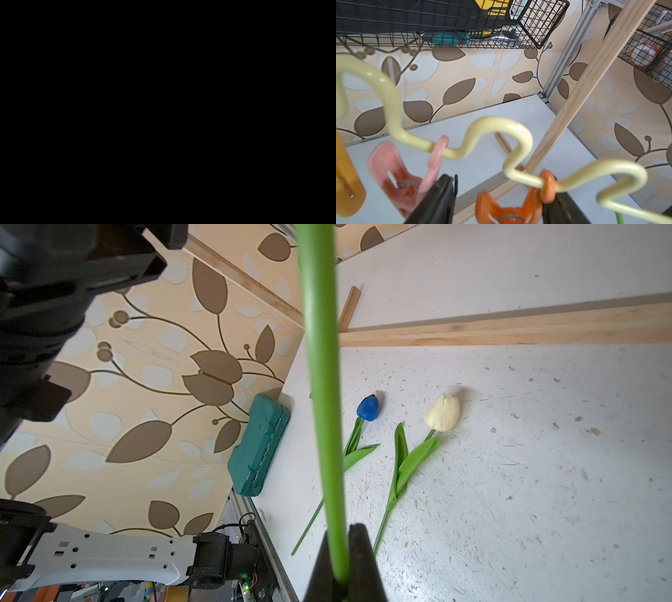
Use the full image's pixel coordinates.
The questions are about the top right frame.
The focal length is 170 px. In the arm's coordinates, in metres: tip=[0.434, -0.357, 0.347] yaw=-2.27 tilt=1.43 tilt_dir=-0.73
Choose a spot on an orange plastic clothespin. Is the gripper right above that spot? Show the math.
Orange plastic clothespin: pixel (508, 213)
Where the gripper would land: (498, 182)
Offset right in the image ≈ 0.011 m
Offset up in the image ≈ -0.008 m
Image right, in the arm's axes = (cos(yaw), sin(yaw)) = (cos(-2.27), sin(-2.27)) = (-0.644, -0.765)
Image up, in the arm's axes = (-sin(yaw), cos(yaw)) = (0.765, -0.644)
Move = offset right * image right + offset up * image up = 0.011 * (-0.644, -0.765) + (-0.008) * (0.765, -0.644) = (-0.013, -0.003) m
Target = tip + move = (0.434, -0.357) + (-0.013, -0.003) = (0.421, -0.360) m
Distance to move = sqrt((-0.013)^2 + (-0.003)^2) = 0.013 m
Lined up (within 0.02 m)? 0.013 < 0.02, so yes
